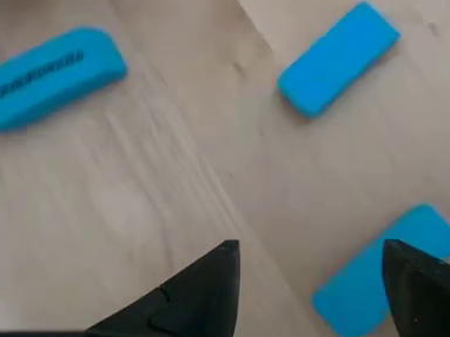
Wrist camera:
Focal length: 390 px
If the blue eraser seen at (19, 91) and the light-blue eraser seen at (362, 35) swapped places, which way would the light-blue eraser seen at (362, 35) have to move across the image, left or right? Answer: left
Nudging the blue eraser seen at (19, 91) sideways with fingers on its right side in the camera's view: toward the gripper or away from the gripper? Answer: away from the gripper
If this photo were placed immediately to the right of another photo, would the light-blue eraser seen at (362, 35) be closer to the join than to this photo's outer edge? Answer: no
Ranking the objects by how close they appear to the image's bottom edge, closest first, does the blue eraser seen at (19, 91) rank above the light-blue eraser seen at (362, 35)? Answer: yes
